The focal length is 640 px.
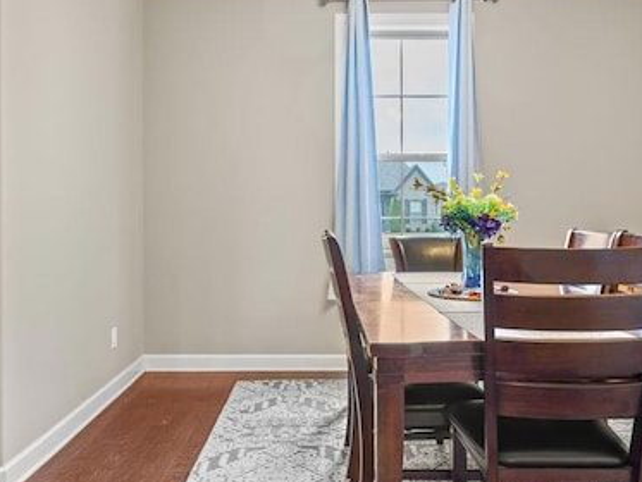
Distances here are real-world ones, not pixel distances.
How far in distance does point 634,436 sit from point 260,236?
3086mm

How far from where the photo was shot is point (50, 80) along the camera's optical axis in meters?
2.89

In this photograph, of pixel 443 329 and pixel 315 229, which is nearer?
pixel 443 329

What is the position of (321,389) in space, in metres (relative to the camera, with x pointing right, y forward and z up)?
(0.00, 3.95, -0.91)

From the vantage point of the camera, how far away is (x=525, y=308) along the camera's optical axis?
4.98 feet

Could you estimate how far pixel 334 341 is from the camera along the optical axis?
14.6 ft

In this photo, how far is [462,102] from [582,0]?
1.13m

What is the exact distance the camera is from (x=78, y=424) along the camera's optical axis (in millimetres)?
3250

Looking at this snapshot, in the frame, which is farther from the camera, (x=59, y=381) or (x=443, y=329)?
(x=59, y=381)

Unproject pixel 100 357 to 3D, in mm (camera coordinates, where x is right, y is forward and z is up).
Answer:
(-1238, 3624, -650)

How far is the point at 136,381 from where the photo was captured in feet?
13.8

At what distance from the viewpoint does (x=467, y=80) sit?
4.25 m

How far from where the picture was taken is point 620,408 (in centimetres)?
159

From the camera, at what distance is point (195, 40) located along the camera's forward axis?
437 centimetres

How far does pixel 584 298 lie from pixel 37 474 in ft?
7.67

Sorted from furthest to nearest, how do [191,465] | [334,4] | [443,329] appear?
[334,4], [191,465], [443,329]

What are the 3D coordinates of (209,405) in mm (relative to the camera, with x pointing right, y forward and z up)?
(-632, 3657, -927)

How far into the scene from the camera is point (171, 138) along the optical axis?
4.41 metres

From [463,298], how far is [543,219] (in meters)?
2.39

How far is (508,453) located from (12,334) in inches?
76.9

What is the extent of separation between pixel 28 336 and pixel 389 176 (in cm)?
266

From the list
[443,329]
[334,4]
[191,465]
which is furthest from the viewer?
[334,4]

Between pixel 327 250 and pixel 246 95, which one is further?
pixel 246 95
